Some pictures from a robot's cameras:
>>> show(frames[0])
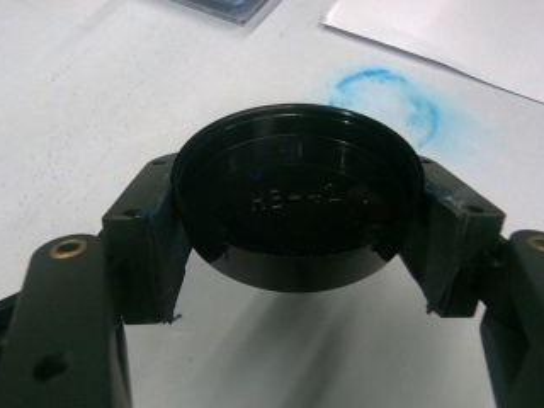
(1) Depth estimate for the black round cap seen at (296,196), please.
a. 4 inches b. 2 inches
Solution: a
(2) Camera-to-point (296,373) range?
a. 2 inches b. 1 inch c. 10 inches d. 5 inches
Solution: d
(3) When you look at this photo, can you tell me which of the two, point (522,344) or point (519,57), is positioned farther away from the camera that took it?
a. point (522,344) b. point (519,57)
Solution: b
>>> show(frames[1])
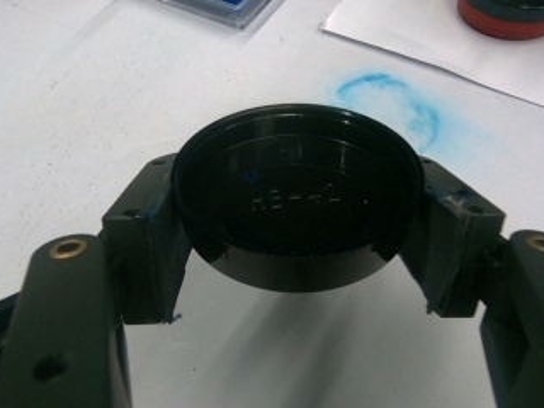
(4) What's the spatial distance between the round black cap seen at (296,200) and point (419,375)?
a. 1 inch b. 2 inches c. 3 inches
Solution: c
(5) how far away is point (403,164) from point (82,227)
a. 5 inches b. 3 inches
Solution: a
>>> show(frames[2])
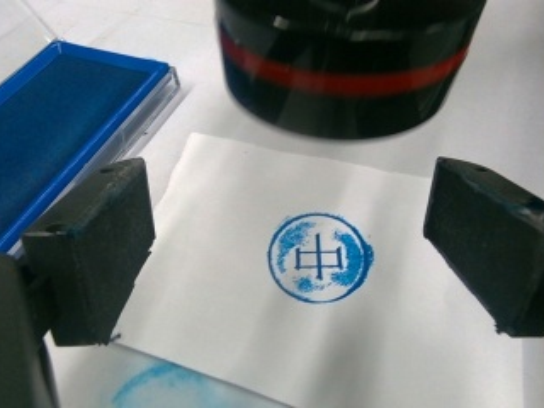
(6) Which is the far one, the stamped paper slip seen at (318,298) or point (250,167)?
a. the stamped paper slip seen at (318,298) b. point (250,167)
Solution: b
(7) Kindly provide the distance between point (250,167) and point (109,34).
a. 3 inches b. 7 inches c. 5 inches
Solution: b
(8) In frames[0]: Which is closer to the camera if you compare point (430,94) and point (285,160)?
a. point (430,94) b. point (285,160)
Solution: b
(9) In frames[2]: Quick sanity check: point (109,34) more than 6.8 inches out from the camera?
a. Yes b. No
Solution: a
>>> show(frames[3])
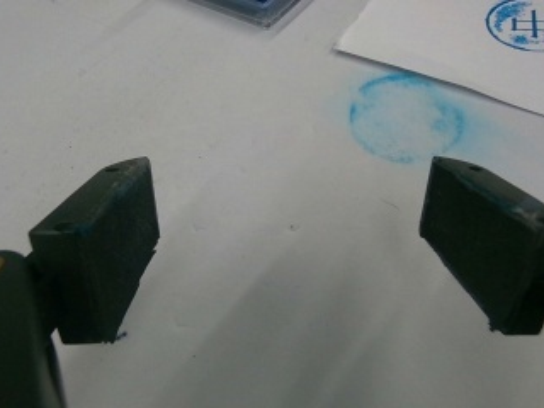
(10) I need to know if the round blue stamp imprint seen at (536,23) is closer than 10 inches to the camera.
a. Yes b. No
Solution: a
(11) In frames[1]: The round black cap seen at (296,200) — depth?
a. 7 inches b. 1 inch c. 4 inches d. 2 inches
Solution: c
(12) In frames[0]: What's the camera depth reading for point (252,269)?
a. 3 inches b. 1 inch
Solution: a
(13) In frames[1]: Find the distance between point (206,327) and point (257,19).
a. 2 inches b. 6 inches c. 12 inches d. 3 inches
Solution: b
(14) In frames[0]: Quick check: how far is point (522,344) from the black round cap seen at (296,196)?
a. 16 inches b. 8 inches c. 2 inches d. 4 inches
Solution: c
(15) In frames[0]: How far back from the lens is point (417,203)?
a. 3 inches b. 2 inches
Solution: a
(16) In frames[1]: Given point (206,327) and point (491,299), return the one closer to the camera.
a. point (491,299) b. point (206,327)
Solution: a
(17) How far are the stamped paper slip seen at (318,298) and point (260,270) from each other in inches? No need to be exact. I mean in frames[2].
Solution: 1 inch
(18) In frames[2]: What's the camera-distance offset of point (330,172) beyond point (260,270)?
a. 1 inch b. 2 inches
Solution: a
